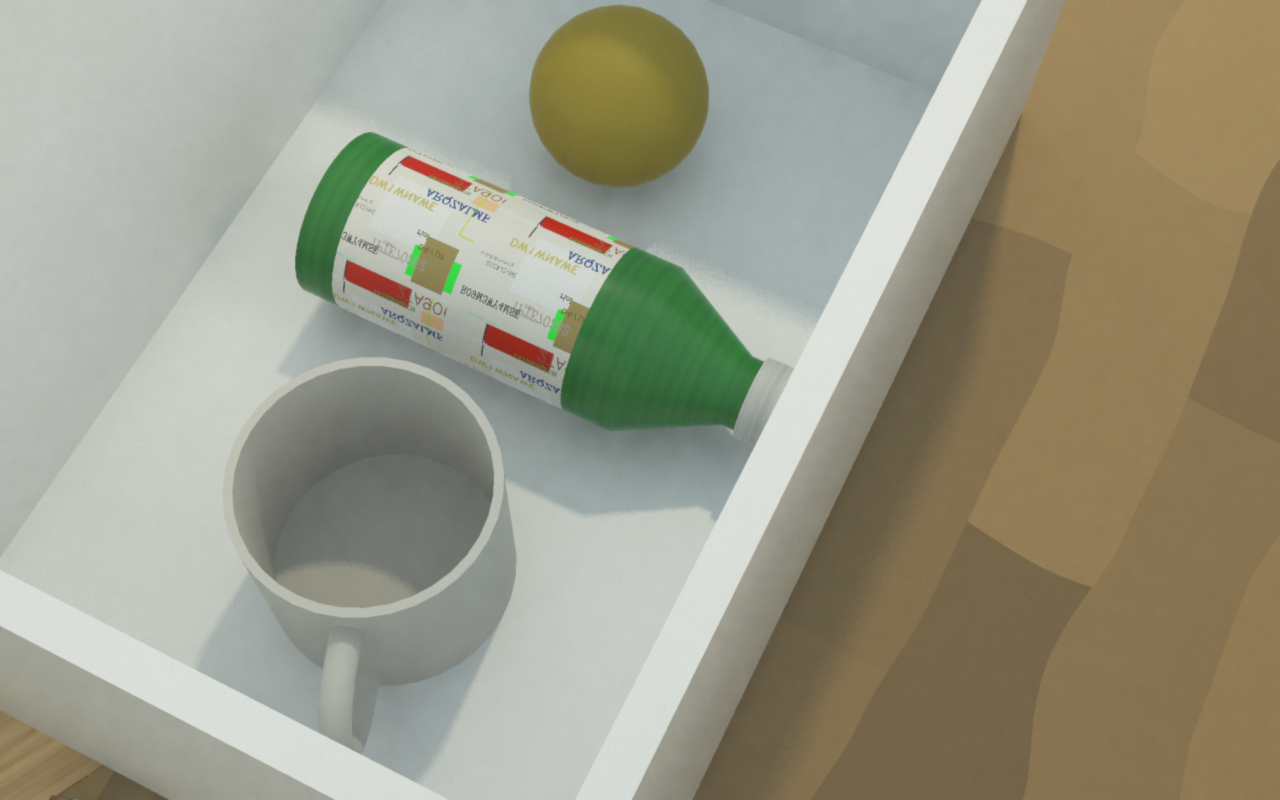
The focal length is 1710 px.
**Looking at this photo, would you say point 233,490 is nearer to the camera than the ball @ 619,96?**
Yes

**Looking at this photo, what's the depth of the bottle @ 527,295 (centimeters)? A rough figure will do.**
57

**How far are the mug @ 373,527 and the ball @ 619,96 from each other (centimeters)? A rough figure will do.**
17

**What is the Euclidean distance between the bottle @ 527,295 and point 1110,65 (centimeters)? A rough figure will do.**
28

